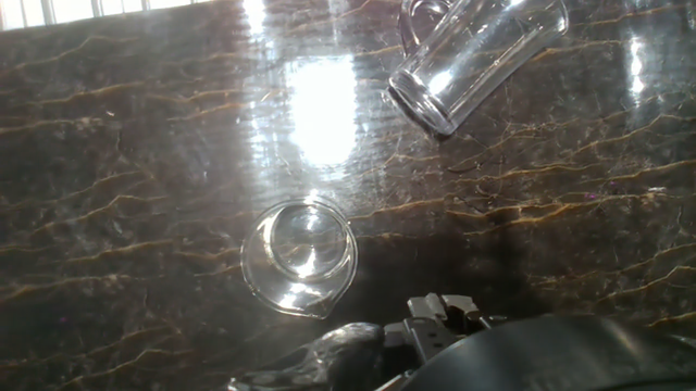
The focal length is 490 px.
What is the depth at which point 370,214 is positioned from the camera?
0.466 metres

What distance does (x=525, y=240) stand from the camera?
471 mm

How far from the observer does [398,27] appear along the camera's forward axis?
457mm

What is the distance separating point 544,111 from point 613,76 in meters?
0.073

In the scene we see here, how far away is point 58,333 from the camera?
18.20 inches

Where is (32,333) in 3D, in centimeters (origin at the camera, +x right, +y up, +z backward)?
(-30.3, -12.7, -46.2)

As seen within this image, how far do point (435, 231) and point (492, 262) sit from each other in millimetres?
62

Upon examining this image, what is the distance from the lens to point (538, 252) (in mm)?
472

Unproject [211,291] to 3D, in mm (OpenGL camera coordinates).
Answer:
(-135, -87, -465)

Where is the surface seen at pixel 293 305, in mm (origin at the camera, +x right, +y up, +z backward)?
(-59, -102, -468)

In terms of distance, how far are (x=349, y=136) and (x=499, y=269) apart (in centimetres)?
19.2

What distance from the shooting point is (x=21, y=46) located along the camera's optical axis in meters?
0.449

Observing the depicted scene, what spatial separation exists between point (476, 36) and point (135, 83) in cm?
31.8

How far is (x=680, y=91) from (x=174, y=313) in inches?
20.53

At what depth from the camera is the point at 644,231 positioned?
1.554ft

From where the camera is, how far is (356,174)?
0.463 m

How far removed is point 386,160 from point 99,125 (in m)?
0.266

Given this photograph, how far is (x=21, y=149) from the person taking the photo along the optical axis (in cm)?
45.2
